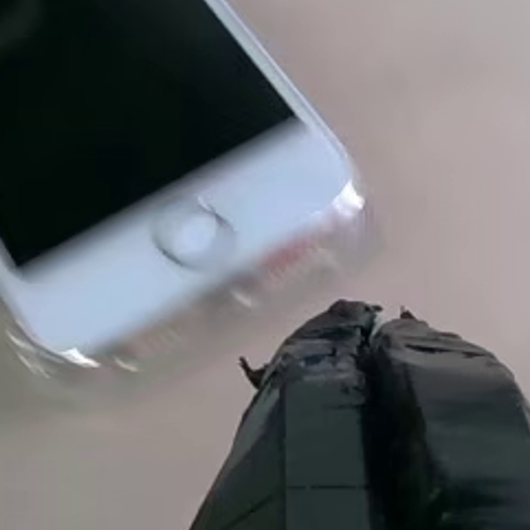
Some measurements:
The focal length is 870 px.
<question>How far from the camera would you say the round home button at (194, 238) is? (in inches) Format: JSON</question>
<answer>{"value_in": 5.5}</answer>
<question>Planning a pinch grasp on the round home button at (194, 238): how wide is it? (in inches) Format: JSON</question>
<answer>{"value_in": 0.5}</answer>
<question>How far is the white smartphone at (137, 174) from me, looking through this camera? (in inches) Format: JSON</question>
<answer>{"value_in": 5.6}</answer>
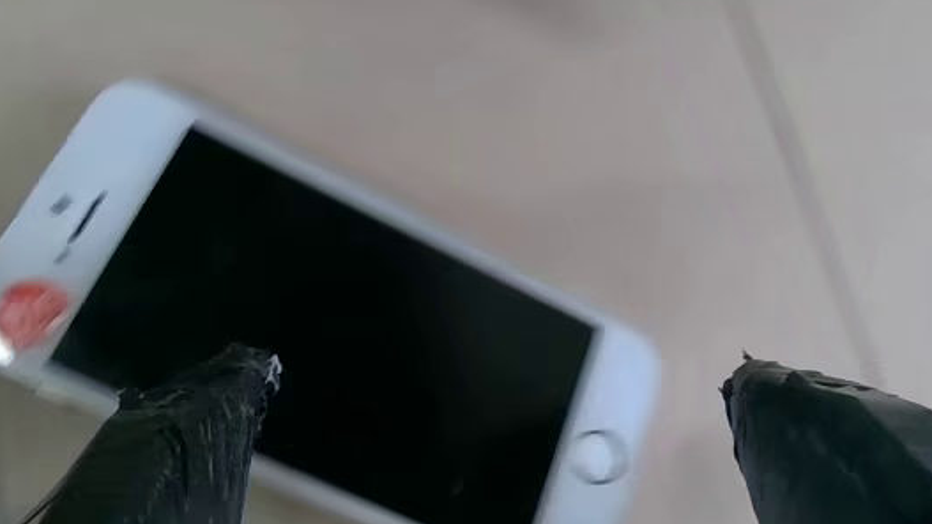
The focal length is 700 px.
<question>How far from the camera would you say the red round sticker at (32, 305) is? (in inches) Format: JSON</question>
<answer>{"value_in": 4.5}</answer>
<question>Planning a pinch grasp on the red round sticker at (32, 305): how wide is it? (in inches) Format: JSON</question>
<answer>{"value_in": 0.4}</answer>
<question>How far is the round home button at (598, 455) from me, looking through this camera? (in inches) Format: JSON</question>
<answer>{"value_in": 5.3}</answer>
